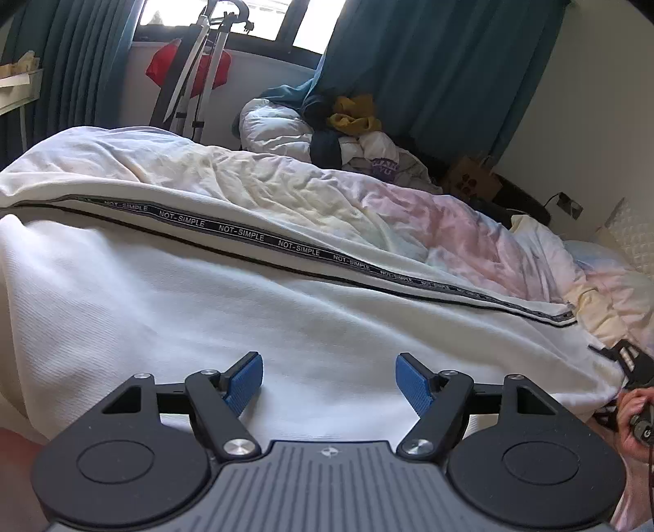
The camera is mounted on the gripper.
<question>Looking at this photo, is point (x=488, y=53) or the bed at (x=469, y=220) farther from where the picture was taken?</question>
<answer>point (x=488, y=53)</answer>
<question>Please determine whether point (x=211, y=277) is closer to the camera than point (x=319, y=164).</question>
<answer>yes</answer>
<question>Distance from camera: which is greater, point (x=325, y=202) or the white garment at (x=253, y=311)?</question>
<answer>point (x=325, y=202)</answer>
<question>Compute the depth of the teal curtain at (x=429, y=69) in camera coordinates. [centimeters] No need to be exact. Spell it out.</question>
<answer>one hundred thirty centimetres</answer>
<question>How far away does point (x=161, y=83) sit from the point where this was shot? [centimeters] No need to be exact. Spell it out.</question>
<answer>ninety-six centimetres</answer>
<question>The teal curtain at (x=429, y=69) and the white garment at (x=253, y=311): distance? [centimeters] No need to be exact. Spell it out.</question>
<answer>one hundred seventy-one centimetres</answer>
